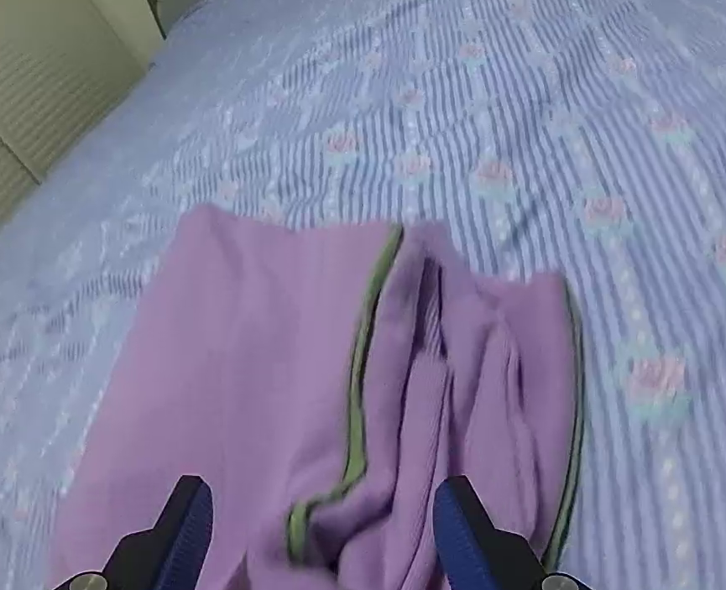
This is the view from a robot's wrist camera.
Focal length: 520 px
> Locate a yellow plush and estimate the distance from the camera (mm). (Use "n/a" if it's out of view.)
n/a
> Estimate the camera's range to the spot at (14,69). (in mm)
~1548 millimeters
